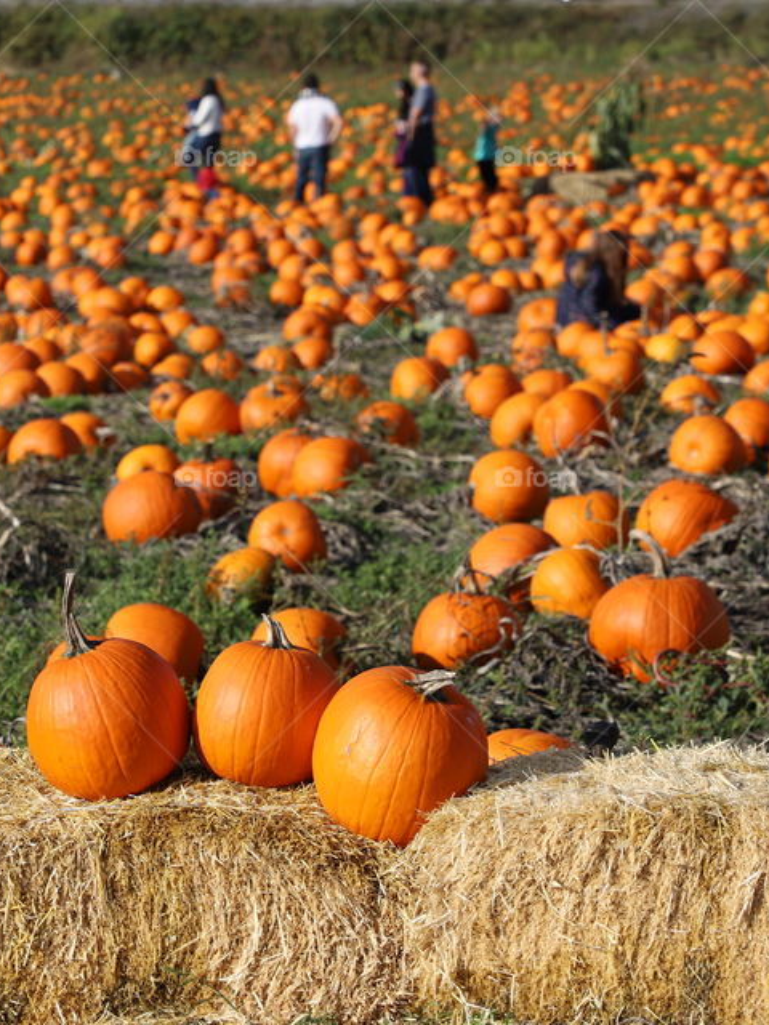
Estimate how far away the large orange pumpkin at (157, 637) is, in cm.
1060.9
